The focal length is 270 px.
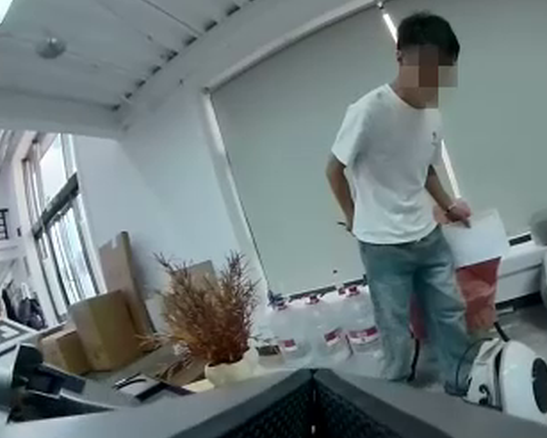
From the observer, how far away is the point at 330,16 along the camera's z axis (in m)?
1.97

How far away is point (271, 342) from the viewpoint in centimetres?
229.9

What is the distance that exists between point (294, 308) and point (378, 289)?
101.7 centimetres

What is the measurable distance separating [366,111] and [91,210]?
3.95 m

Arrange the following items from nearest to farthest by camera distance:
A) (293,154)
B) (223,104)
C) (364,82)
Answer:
(364,82), (293,154), (223,104)

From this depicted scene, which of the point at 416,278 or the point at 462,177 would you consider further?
the point at 462,177

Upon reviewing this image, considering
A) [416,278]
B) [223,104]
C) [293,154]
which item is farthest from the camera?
[223,104]

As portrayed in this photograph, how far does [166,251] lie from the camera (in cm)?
284.7

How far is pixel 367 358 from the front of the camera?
1592mm

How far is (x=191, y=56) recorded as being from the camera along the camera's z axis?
2.36 metres

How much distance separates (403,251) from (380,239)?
0.11 m

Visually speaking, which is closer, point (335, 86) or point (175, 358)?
point (335, 86)

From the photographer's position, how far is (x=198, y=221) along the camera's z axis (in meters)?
2.58

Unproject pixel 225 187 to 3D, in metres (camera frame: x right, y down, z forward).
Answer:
(-0.441, -0.286, 2.481)

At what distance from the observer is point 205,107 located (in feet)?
8.52

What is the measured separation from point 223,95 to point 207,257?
5.214 feet

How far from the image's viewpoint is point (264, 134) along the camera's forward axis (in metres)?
2.39

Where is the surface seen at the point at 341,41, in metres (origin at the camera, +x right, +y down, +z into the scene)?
(0.517, -1.486, 1.995)

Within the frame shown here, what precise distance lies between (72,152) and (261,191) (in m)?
3.99

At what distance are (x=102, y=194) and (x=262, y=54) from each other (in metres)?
2.67

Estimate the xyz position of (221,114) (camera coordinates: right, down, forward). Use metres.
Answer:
(-0.520, -1.025, 2.609)

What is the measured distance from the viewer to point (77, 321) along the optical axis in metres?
2.42

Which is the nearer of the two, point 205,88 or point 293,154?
point 293,154
